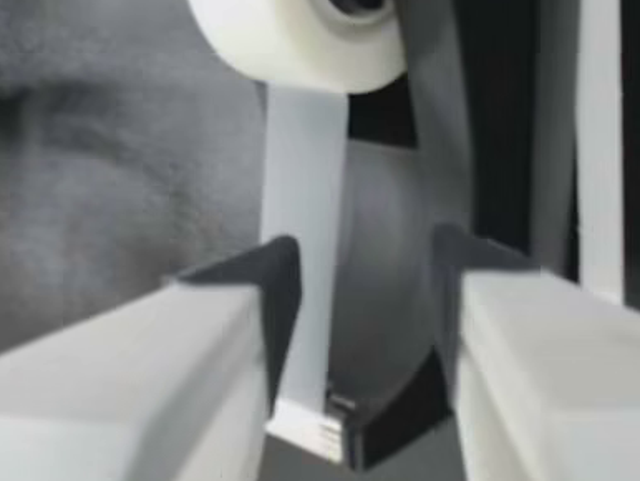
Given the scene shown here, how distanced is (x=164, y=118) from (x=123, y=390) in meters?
0.232

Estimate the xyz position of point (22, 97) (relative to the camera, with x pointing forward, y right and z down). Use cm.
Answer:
(34.3, -9.6, -4.6)

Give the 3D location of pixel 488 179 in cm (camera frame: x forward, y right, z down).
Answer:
(18.4, 2.9, -1.1)

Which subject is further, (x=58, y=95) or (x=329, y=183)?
(x=58, y=95)

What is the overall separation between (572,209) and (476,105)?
4.7 centimetres

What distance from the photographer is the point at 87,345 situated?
0.082m

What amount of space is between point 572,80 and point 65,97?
0.588ft

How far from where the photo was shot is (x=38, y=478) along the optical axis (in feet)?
0.200

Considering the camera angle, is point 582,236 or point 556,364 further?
point 582,236

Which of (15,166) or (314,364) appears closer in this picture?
(314,364)

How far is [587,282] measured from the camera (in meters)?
0.217

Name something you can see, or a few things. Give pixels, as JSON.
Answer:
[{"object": "tape strand", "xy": [304, 189]}]

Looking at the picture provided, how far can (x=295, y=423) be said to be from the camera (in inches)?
7.52

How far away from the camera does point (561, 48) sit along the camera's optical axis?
7.57 inches

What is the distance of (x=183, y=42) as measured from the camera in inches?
11.02

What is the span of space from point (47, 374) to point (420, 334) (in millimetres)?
117

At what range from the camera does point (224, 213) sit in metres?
0.293

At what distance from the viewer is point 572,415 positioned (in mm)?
65
